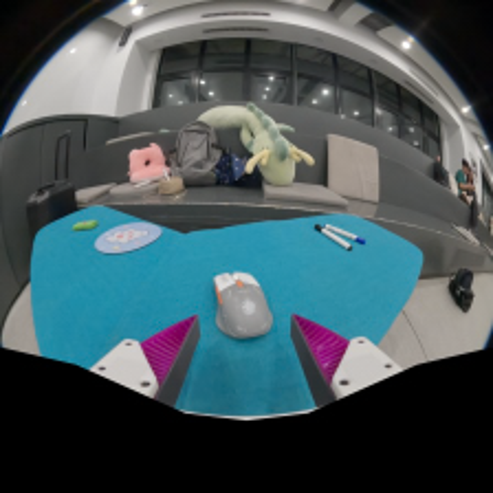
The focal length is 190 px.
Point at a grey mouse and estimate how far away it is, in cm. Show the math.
Location: (243, 311)
Endpoints: (218, 306), (264, 304)
Apparent span = sqrt((264 - 218)**2 + (306 - 304)**2) = 46 px
Real span ~ 5.7 cm
Distance from the camera = focal length * real span / apparent span = 190 * 5.7 / 46 = 23.5 cm
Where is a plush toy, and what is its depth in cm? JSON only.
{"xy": [258, 133], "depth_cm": 103.3}
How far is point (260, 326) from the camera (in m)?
0.212
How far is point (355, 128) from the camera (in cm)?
155.3
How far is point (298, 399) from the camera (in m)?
0.142
